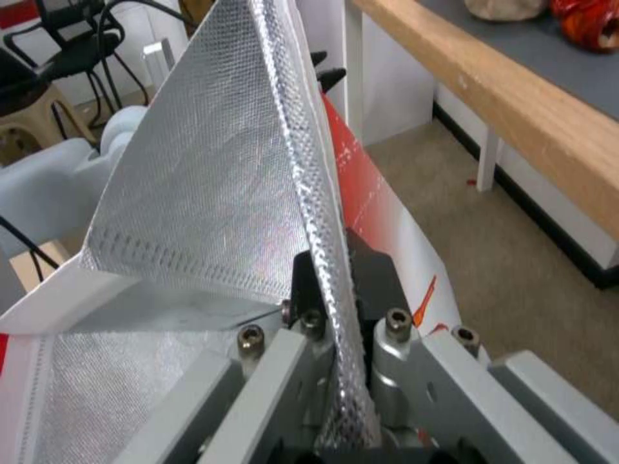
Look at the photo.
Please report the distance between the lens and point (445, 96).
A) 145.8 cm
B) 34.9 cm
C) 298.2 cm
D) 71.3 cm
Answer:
A
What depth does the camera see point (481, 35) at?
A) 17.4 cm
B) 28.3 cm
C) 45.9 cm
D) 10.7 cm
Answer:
B
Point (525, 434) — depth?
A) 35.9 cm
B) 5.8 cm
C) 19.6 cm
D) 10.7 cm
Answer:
B
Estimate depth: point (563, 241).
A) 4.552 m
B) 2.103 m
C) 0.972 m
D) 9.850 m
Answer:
C
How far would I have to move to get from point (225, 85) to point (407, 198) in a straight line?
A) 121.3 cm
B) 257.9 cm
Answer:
A
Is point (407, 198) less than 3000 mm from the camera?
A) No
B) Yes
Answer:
B
